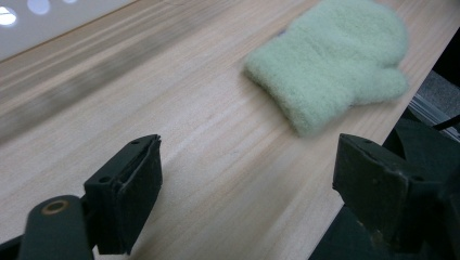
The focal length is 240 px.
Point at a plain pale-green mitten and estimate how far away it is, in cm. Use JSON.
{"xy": [330, 60], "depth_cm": 14.8}
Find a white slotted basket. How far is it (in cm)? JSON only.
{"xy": [34, 22], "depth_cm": 11.5}
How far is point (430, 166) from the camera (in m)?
0.248
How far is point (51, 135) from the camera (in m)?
0.102
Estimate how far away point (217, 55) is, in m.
0.143
